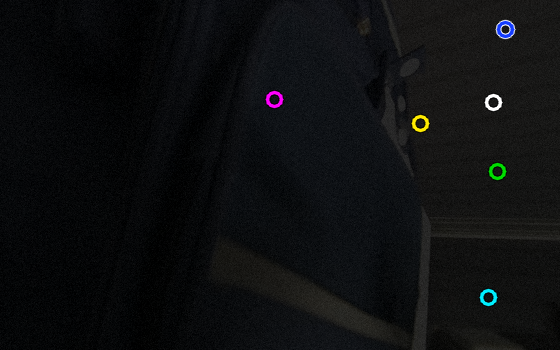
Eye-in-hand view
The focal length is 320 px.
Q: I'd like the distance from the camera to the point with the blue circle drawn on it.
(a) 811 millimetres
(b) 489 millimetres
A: b
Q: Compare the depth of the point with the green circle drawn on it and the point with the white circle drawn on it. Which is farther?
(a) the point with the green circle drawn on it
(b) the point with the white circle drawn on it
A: a
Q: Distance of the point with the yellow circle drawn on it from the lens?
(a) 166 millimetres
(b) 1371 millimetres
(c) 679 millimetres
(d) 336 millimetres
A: c
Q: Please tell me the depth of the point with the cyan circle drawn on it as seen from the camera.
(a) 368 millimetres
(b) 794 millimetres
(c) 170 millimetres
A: b
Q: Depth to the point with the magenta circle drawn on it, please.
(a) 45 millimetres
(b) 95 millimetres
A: b
